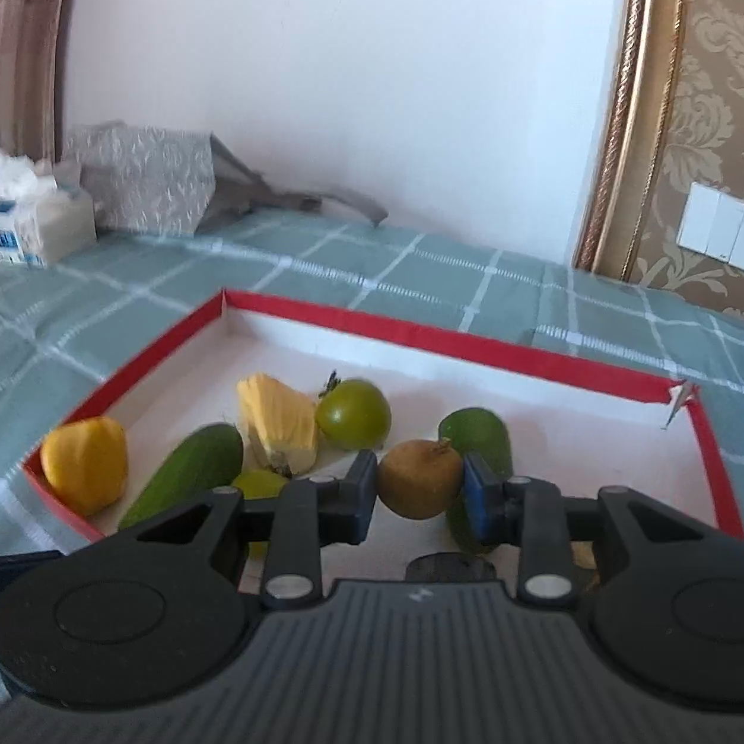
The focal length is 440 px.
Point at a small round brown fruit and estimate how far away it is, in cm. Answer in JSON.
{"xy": [420, 473], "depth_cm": 12.4}
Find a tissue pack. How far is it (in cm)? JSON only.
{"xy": [51, 216], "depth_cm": 34.5}
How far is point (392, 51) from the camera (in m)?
0.565
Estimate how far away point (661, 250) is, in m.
0.521
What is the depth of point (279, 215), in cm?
53.1
